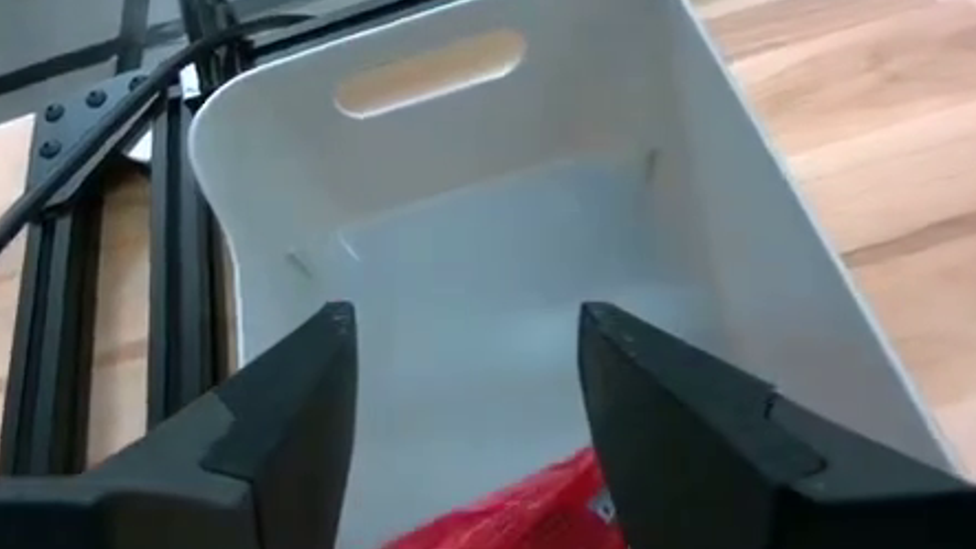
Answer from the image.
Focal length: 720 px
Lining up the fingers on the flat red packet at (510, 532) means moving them 1.8 cm right and 9.1 cm down.
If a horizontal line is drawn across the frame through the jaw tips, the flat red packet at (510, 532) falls below it.
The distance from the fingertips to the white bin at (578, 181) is 14.9 cm.
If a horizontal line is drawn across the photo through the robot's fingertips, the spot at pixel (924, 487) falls below it.
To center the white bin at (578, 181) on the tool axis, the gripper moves 4.9 cm right and 2.1 cm down.
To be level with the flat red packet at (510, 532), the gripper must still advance 5.3 cm.
